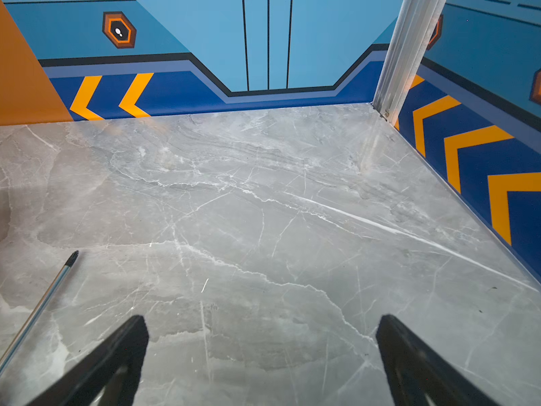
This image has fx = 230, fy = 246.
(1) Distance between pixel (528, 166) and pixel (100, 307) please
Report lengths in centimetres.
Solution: 43.7 centimetres
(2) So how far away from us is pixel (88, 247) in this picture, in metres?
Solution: 0.217 metres
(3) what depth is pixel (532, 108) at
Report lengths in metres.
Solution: 0.241 metres
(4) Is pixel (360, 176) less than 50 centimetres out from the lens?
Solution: yes
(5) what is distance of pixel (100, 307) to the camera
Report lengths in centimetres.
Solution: 18.2 centimetres
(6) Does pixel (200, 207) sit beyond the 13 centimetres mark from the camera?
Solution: yes
